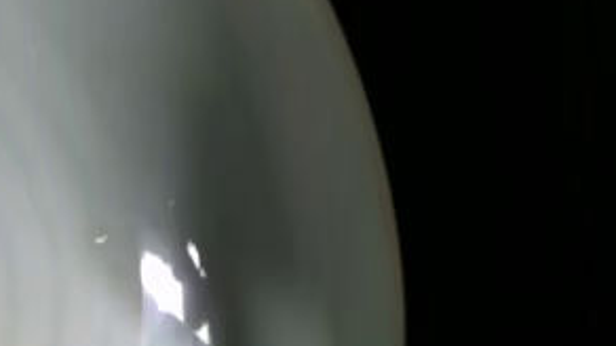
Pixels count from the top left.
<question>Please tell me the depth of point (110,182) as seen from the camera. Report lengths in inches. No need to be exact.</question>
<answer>~4 inches</answer>
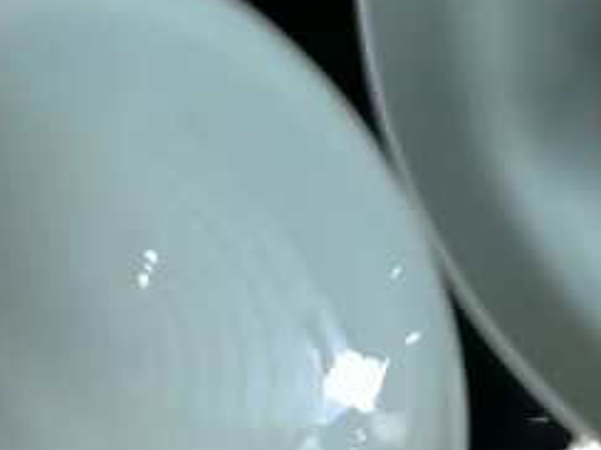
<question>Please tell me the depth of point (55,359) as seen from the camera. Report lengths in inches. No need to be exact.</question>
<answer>~8 inches</answer>
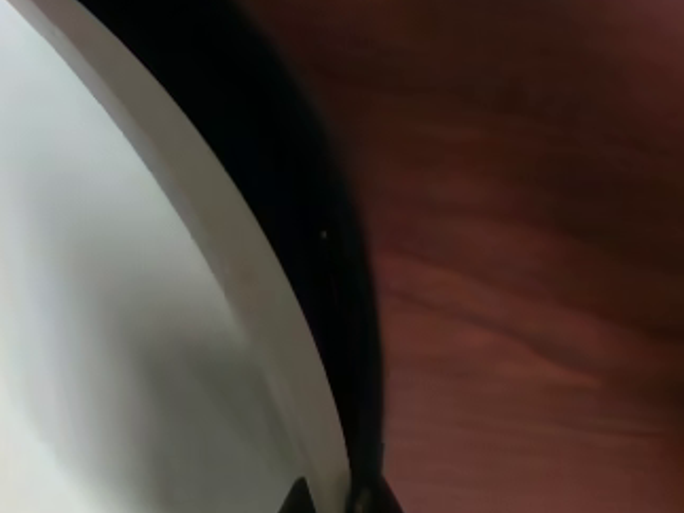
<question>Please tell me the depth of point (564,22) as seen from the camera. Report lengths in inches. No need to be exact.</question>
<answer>~10 inches</answer>
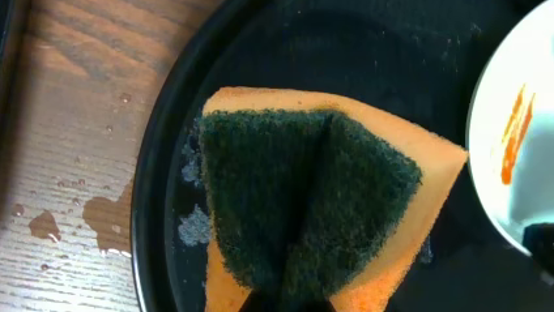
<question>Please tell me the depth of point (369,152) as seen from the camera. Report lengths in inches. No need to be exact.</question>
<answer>~3 inches</answer>
